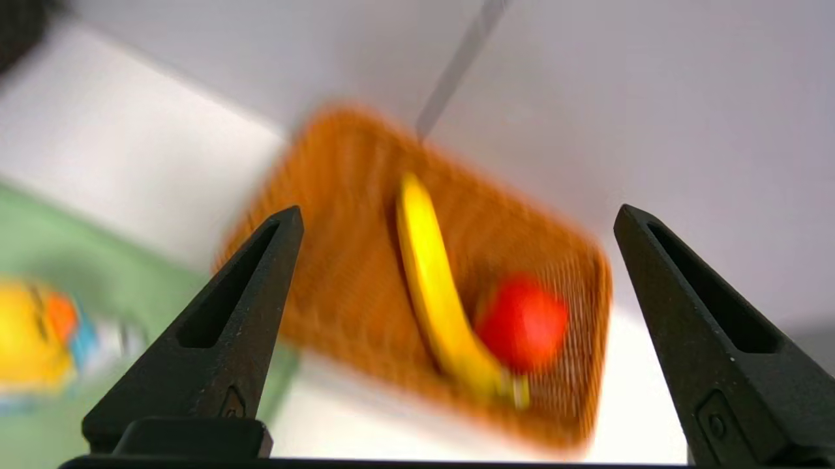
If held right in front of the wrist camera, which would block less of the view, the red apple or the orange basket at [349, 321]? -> The red apple
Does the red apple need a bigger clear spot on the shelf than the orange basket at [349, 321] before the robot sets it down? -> No
